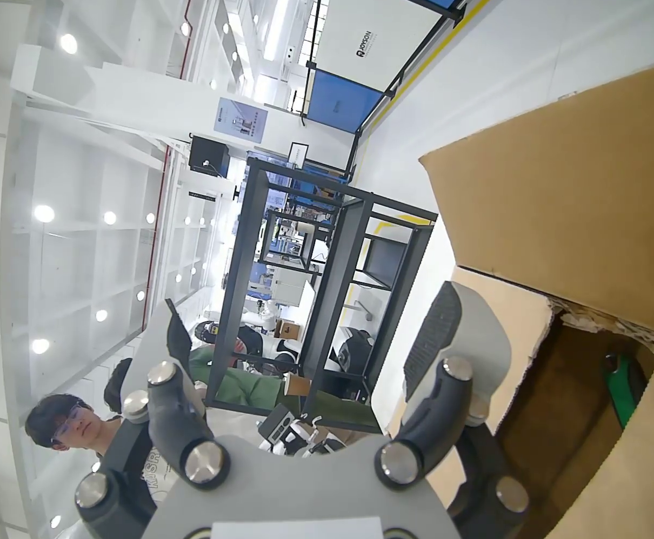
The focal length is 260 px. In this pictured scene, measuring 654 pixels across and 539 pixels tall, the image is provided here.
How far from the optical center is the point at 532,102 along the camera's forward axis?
3.550ft

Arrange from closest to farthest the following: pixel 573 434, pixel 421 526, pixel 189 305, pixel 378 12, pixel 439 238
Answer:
pixel 421 526 < pixel 573 434 < pixel 439 238 < pixel 378 12 < pixel 189 305

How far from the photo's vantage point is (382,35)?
2138 millimetres

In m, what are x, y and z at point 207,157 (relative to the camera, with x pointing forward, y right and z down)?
(3.813, -1.765, -1.616)

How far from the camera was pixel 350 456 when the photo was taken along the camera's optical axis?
5.9cm

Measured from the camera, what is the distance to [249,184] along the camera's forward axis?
721 mm

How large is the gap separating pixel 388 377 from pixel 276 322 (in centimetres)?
110.0

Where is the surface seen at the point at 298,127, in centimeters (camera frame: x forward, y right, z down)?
(356.1, -39.0, -189.8)

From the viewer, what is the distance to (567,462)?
0.26 meters

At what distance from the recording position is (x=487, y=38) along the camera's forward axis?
1491 millimetres

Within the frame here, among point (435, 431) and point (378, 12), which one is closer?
point (435, 431)

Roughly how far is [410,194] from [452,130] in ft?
1.55

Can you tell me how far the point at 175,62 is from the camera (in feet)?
13.22

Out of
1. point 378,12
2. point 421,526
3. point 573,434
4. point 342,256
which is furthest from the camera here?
point 378,12

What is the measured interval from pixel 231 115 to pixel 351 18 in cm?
213.1

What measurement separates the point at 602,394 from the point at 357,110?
349.4 centimetres

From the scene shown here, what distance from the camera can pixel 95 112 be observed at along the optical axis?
3336 millimetres

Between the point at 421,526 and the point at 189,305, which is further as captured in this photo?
the point at 189,305

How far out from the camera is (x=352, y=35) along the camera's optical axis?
7.256ft

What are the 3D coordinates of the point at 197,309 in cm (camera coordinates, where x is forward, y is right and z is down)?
(539.3, -271.0, 89.7)

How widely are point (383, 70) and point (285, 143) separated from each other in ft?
5.20

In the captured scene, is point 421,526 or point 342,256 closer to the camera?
point 421,526

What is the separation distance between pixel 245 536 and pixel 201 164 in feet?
14.79
